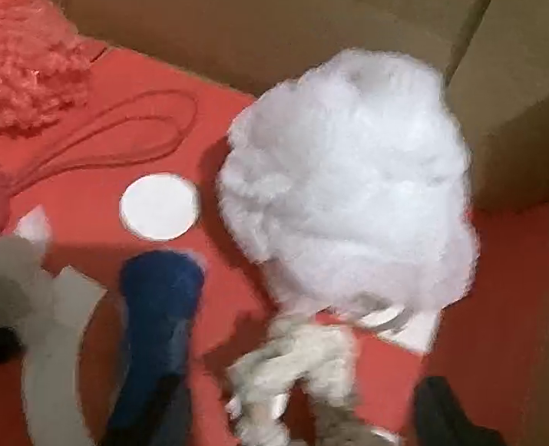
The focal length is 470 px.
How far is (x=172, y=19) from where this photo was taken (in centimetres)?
21.6

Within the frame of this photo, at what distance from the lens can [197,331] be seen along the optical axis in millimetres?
164

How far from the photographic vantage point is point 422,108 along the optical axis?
0.467 feet

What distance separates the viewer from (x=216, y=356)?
6.27 inches

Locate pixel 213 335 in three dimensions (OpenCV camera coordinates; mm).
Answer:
(-22, 40, 163)

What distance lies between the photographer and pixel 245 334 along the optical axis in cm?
16.6

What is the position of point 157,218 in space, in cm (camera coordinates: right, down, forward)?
(-4.7, -0.2, 18.6)

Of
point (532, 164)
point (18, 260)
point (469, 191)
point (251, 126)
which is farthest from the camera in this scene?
point (469, 191)

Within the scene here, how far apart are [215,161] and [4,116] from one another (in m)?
0.10

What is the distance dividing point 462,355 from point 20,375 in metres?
0.16

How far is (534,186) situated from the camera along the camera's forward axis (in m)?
0.19

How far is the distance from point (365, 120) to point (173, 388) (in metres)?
0.09

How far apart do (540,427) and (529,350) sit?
1.41 inches

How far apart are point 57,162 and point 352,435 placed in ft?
0.54

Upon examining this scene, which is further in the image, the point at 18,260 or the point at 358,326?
the point at 358,326

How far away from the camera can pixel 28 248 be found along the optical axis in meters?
0.15

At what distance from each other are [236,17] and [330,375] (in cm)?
15.8

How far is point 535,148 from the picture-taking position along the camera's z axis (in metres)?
0.17

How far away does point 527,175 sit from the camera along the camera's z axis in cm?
18.5

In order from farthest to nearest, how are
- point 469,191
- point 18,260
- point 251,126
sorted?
point 469,191, point 251,126, point 18,260

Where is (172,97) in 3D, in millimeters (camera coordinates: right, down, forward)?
(-50, -62, 225)

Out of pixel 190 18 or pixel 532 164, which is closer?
pixel 532 164

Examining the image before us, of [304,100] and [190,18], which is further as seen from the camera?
[190,18]
